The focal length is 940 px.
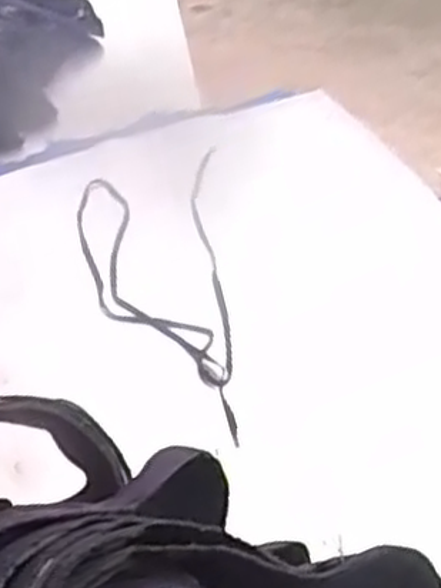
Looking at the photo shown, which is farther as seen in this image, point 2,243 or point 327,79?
point 327,79

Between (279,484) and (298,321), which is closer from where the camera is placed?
(279,484)

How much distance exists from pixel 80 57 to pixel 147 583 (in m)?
1.146

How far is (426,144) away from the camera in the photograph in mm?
1331

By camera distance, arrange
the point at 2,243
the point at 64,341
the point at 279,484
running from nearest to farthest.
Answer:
the point at 279,484 < the point at 64,341 < the point at 2,243

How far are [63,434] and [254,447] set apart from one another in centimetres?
31.5

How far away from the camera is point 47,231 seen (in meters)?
1.221

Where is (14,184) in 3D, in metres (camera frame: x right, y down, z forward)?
(-0.287, -0.152, 1.311)

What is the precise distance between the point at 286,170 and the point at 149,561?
0.872 m

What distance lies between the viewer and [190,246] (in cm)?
120.1

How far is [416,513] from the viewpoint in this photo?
913 millimetres

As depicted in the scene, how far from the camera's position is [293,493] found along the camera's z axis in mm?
927

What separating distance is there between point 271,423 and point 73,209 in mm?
441

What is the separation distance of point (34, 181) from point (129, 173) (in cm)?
13.3

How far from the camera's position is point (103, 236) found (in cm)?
121.7

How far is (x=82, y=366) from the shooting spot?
1068mm

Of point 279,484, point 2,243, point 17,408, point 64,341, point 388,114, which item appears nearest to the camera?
point 17,408

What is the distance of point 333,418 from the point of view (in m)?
0.992

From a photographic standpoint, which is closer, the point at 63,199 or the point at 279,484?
the point at 279,484

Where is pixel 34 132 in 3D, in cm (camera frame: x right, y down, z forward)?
(-26.9, -23.4, 136.3)

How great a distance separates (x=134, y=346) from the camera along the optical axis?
3.502 feet

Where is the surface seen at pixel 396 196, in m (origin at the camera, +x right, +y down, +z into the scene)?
(0.233, -0.129, 1.253)

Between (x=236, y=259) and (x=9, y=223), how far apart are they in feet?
1.007
